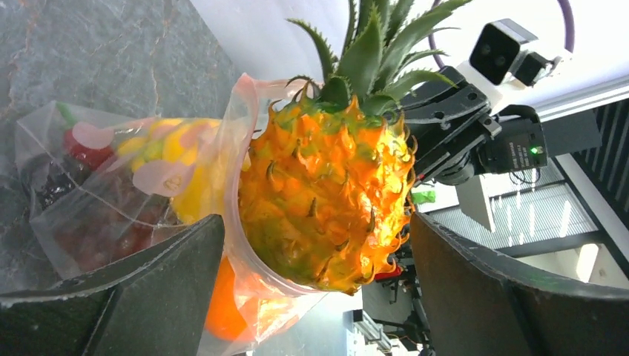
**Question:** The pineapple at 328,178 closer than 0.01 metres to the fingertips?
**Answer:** nope

